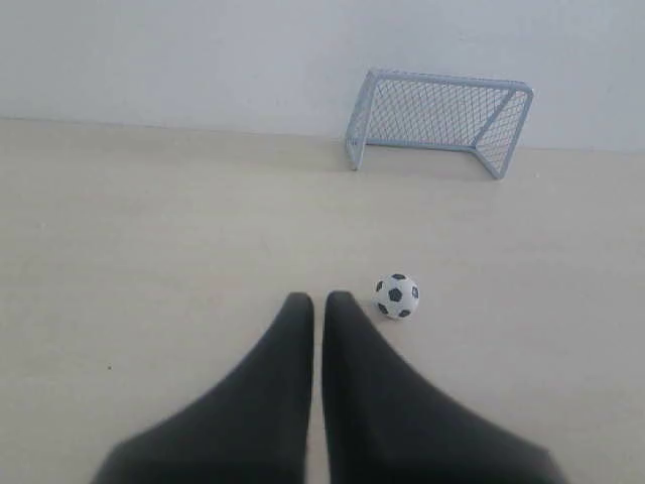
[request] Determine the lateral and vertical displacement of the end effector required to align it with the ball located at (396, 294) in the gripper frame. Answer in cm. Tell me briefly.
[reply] Move 5.6 cm to the right and 11.4 cm down.
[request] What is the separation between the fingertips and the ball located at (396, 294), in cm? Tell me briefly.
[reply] Approximately 26.5 cm.
